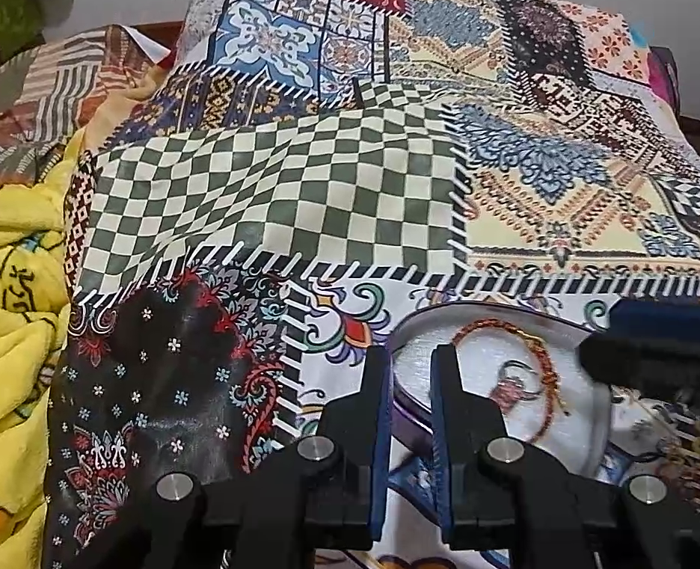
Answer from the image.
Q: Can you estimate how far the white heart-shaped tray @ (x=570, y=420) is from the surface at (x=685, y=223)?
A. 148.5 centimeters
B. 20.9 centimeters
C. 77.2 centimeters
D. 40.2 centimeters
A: B
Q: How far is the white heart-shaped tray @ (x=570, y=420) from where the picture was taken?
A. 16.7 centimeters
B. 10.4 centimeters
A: A
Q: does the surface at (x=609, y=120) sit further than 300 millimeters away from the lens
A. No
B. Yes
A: B
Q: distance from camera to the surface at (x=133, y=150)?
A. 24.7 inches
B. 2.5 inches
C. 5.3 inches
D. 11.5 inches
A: D
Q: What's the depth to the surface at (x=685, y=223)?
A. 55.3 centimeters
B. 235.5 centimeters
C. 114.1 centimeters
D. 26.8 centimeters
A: D
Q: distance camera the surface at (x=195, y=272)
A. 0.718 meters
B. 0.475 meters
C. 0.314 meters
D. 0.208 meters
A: D
